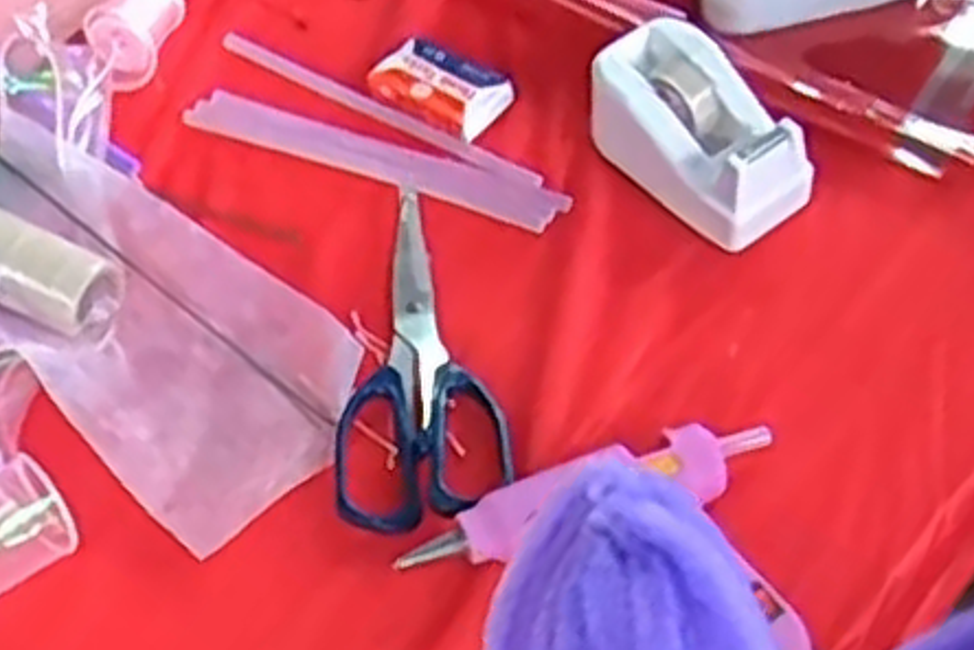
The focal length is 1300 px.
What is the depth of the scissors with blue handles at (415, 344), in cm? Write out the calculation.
Edge pixels: (400, 203), (512, 483)
Actual size ≈ 12.6 cm
Apparent size = sqrt((512 - 400)^2 + (483 - 203)^2) = 302 px
Distance = focal length * actual size / apparent size = 1300 * 12.6 / 302 = 54.2 cm
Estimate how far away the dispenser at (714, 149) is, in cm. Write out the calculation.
Edge pixels: (603, 47), (782, 225)
Actual size ≈ 11.0 cm
Apparent size = sqrt((782 - 603)^2 + (225 - 47)^2) = 252 px
Distance = focal length * actual size / apparent size = 1300 * 11.0 / 252 = 56.7 cm
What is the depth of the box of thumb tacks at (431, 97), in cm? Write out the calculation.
Edge pixels: (382, 59), (502, 117)
Actual size ≈ 6.3 cm
Apparent size = sqrt((502 - 382)^2 + (117 - 59)^2) = 133 px
Distance = focal length * actual size / apparent size = 1300 * 6.3 / 133 = 61.6 cm
